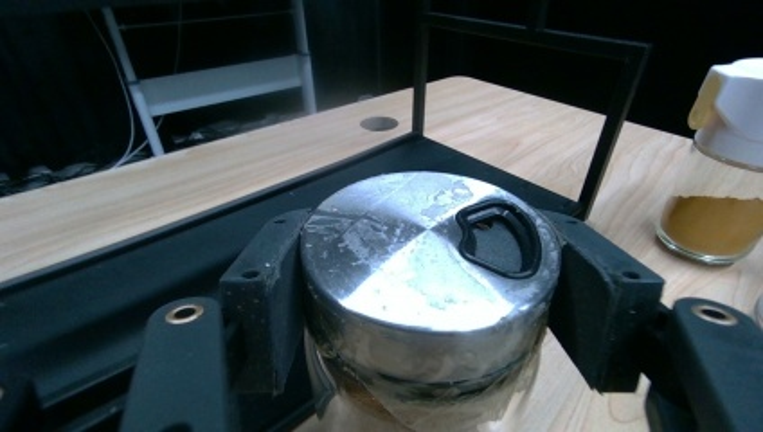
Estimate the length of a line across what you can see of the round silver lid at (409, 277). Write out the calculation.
Real span ≈ 4.8 cm
Edges: (306, 277), (556, 277)
Span in the image = 556 − 306 = 250 px
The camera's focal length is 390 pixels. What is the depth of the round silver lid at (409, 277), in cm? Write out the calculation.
Distance = focal length × real span ÷ span in the image = 390 × 4.8 ÷ 250 = 7.5 cm
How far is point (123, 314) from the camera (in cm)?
19.9
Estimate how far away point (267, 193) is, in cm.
28.6
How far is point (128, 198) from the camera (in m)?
0.30
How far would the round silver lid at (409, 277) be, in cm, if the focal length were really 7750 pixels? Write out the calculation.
Distance = focal length × real span ÷ span in the image = 7750 × 4.8 ÷ 250 = 148.8 cm
